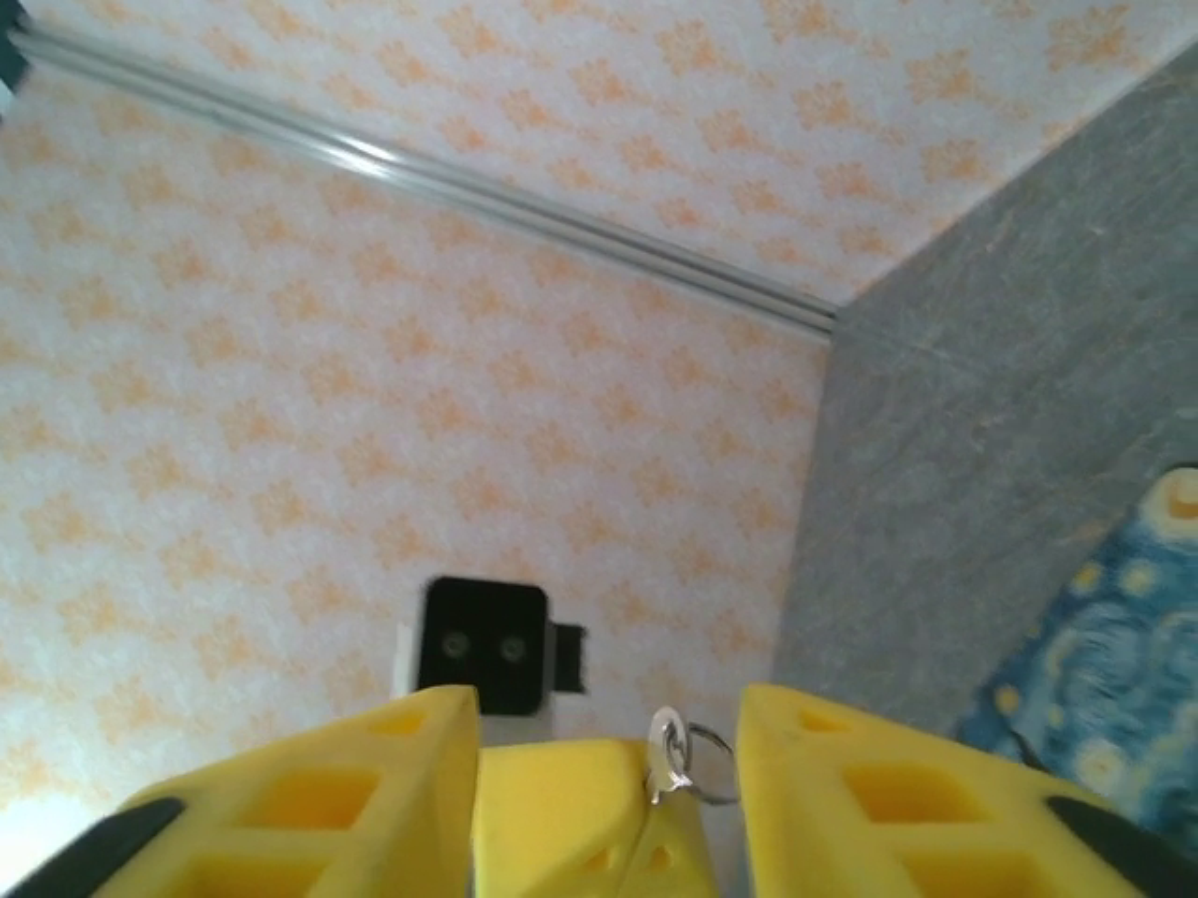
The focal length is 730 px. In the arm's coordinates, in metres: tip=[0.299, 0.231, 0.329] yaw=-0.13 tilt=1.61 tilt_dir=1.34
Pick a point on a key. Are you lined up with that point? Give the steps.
Key: pixel (667, 753)
Spot straight below the gripper: right of the image
Offset right in the image ≈ -0.035 m
Offset up in the image ≈ 0.039 m
Image right, in the arm's axes = (cos(yaw), sin(yaw)) = (cos(-0.13), sin(-0.13)) = (0.992, -0.130)
Image up, in the arm's axes = (-sin(yaw), cos(yaw)) = (0.130, 0.992)
Move = offset right · image right + offset up · image up = -0.035 · (0.992, -0.130) + 0.039 · (0.130, 0.992) = (-0.030, 0.043) m
Goal = tip + move = (0.299, 0.231) + (-0.030, 0.043) = (0.269, 0.274) m
Length of the move = √((-0.030)² + 0.043²) = 0.052 m
Lined up (within 0.02 m)? 0.052 ≥ 0.02, so no
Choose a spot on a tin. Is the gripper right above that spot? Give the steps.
Tin: pixel (1105, 657)
Spot straight below the gripper: right of the image
Offset right in the image ≈ -0.042 m
Offset up in the image ≈ 0.174 m
Image right, in the arm's axes = (cos(yaw), sin(yaw)) = (cos(-0.13), sin(-0.13)) = (0.992, -0.130)
Image up, in the arm's axes = (-sin(yaw), cos(yaw)) = (0.130, 0.992)
Move = offset right · image right + offset up · image up = -0.042 · (0.992, -0.130) + 0.174 · (0.130, 0.992) = (-0.019, 0.178) m
Goal = tip + move = (0.299, 0.231) + (-0.019, 0.178) = (0.280, 0.409) m
Length of the move = √((-0.019)² + 0.178²) = 0.179 m
Lined up (within 0.02 m)? 0.179 ≥ 0.02, so no
